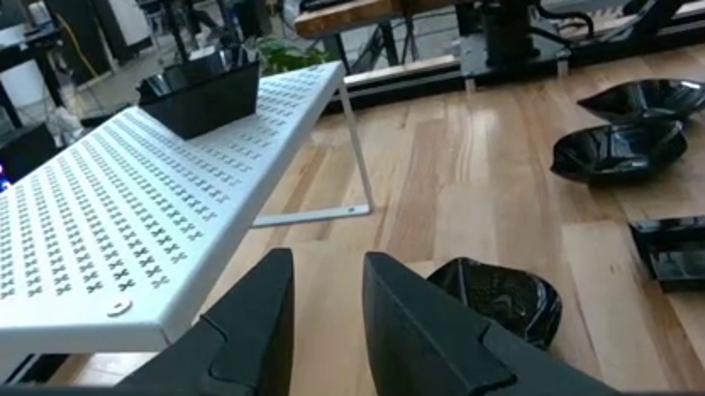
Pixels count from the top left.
Side of the glossy black wavy-edged mini plate at pixel [616, 153] with respect to the end effector: left or right?
Right.
Suppose you drive the end effector forward by 46 cm. Would you still come up short of the glossy black wavy-edged mini plate at pixel [616, 153]?
No.
